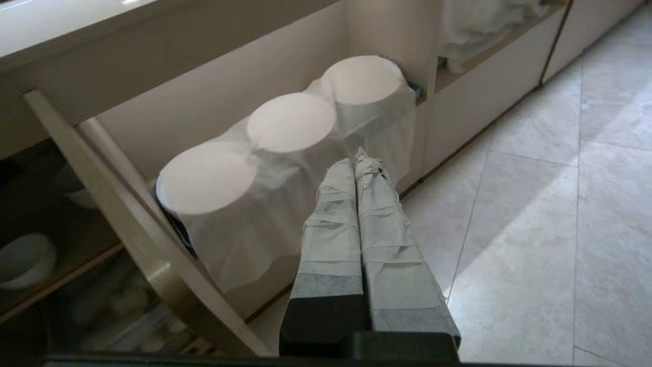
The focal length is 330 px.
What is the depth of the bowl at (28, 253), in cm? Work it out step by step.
True size: about 11.7 cm
Opposite edges: (28, 234), (28, 289)
Size in pixels = 289 - 234 = 55 px
Depth = focal length * true size / size in pixels = 330 * 11.7 / 55 = 70.2 cm
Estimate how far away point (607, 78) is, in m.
1.707
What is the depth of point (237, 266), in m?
0.855
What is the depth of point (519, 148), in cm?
145.7
